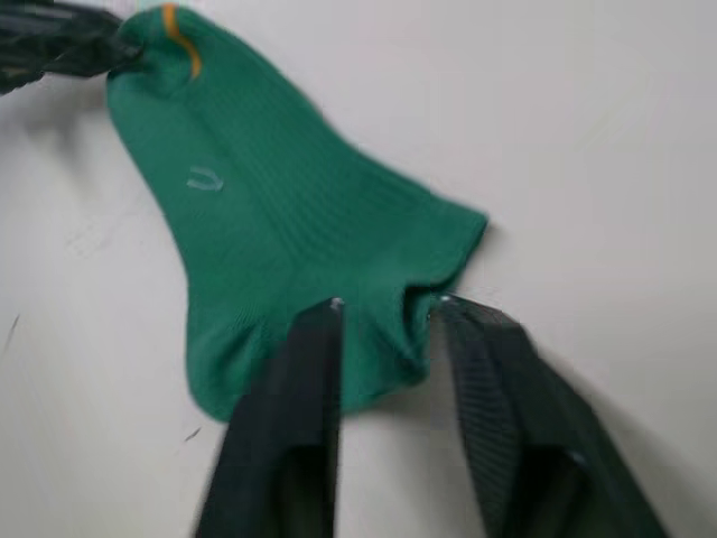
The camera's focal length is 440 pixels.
Prompt: How far into the scene is point column 154, row 159, counting from the camera? Roughly is fine. Spell it out.
Response: nineteen centimetres

Prompt: Which of these two is further from the camera: point column 19, row 129, point column 185, row 161?
Response: point column 19, row 129

Prompt: Measure point column 406, row 509 to point column 20, row 349, straight line. Roughly is fine. Spell it out.
Response: seventeen centimetres

Prompt: Distance from point column 19, row 129 to point column 205, row 139? Roughly is fine. Spell it out.
Response: fifteen centimetres

